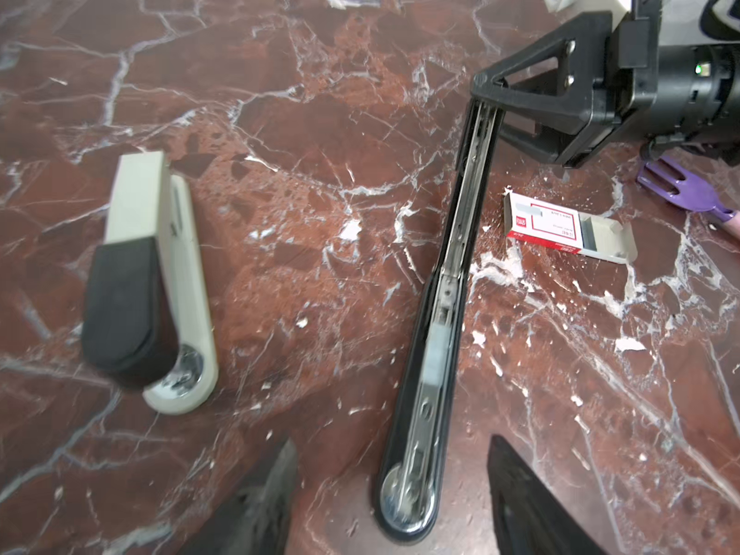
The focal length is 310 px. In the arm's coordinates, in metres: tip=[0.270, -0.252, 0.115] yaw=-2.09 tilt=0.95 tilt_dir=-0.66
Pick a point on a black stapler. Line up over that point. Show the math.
Black stapler: at (433, 346)
Going straight down, the gripper lands at: (354, 452)
Error right in the picture ≈ 0.044 m
Error up in the picture ≈ 0.054 m
Picture right, in the arm's axes = (cos(yaw), sin(yaw)) = (cos(-2.09), sin(-2.09)) = (-0.496, -0.868)
Picture up, in the arm's axes = (-sin(yaw), cos(yaw)) = (0.868, -0.496)
Move = error right · picture right + error up · picture up = 0.044 · (-0.496, -0.868) + 0.054 · (0.868, -0.496) = (0.025, -0.065) m
New position = tip + move = (0.270, -0.252) + (0.025, -0.065) = (0.295, -0.317) m
Length of the move = √(0.025² + (-0.065)²) = 0.070 m
Lined up already (within 0.02 m)? 0.070 ≥ 0.02, so no
